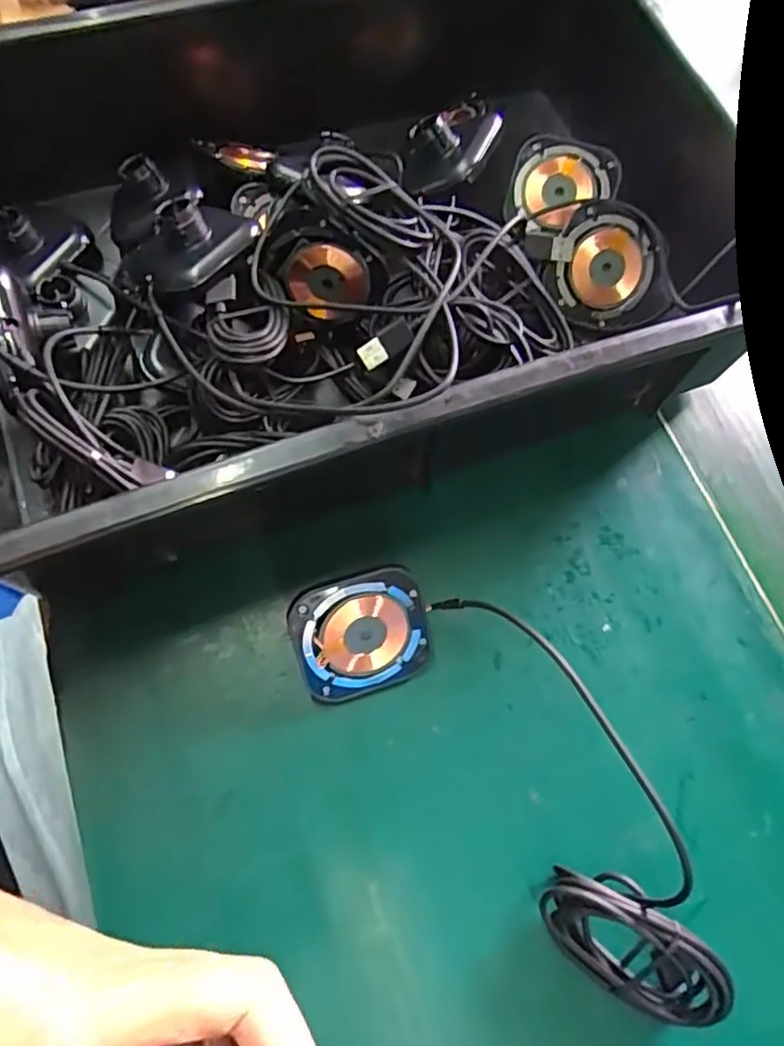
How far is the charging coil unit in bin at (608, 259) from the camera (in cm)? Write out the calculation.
Edges: (577, 212), (650, 322)
Real size ≈ 7.3 cm
Size in pixels = √((650 - 577)² + (322 - 212)²) = 132 px
Focal length ≈ 660 px
Depth = focal length · real size / size in pixels = 660 · 7.3 / 132 = 36.5 cm
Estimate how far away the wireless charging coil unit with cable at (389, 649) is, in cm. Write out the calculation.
Edges: (313, 584), (733, 1010)
Real size ≈ 25.3 cm
Size in pixels = √((733 - 313)² + (1010 - 584)²) = 598 px
Depth = focal length · real size / size in pixels = 660 · 25.3 / 598 = 27.9 cm
